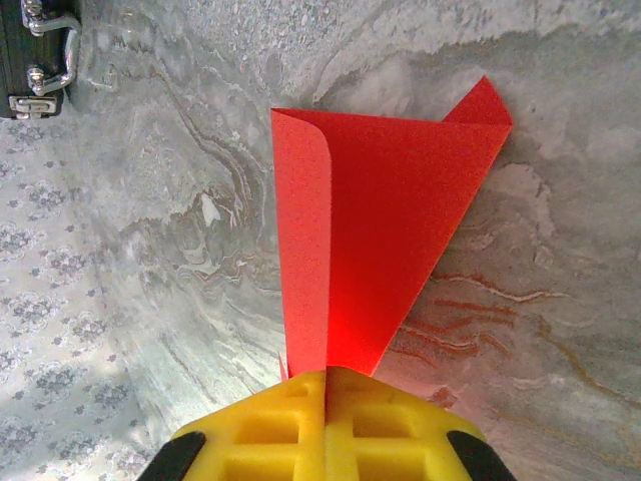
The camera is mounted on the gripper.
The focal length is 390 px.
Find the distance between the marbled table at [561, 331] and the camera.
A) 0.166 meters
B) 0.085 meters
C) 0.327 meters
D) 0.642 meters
B
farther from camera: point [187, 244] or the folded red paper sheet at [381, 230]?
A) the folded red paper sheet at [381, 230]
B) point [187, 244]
B
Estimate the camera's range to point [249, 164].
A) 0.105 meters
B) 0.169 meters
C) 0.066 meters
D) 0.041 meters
B
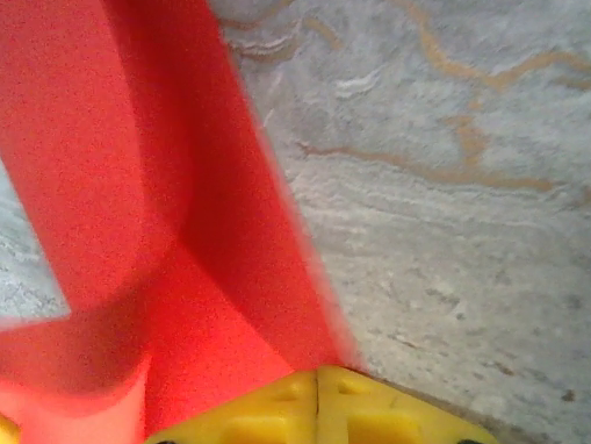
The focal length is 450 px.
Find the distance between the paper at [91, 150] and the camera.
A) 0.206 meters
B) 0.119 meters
B
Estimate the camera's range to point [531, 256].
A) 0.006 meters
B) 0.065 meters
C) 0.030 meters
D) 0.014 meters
B
